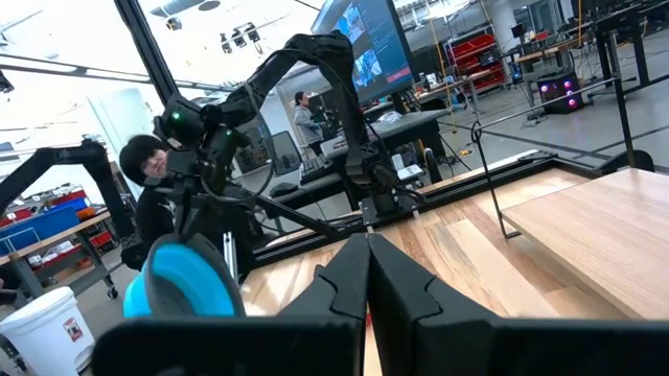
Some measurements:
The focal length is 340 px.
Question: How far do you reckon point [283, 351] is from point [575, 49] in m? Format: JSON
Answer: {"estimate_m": 5.64}

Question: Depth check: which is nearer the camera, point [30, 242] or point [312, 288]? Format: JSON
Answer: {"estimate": "point [312, 288]"}

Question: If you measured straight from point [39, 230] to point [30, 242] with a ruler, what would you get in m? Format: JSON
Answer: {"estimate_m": 0.13}

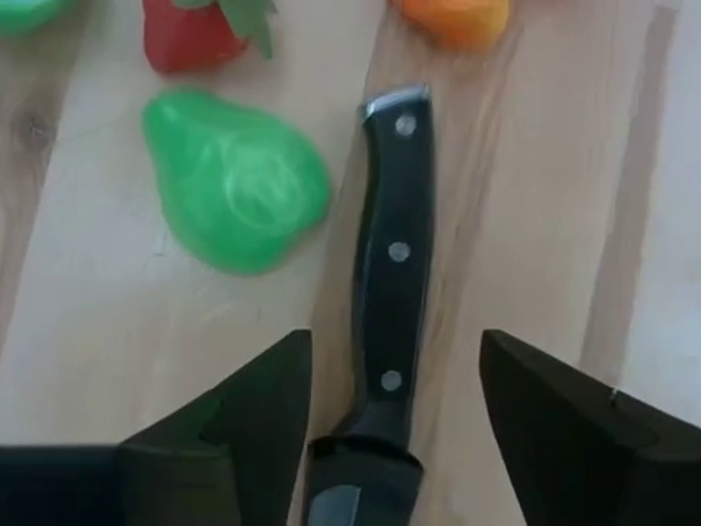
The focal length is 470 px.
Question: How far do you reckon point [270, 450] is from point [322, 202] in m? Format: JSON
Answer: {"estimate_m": 0.09}

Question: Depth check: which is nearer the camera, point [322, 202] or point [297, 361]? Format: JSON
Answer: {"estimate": "point [297, 361]"}

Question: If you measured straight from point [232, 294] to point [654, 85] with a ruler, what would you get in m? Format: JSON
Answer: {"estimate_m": 0.16}

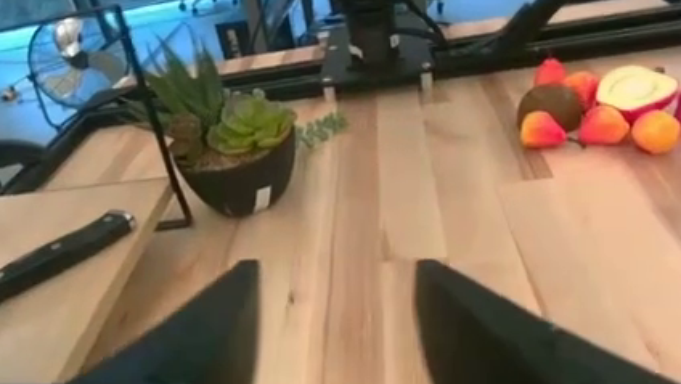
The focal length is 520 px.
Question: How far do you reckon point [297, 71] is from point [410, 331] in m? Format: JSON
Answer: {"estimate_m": 0.43}

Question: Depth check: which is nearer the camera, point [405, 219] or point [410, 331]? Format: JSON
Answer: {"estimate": "point [410, 331]"}

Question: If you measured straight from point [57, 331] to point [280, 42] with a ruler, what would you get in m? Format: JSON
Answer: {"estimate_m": 2.12}

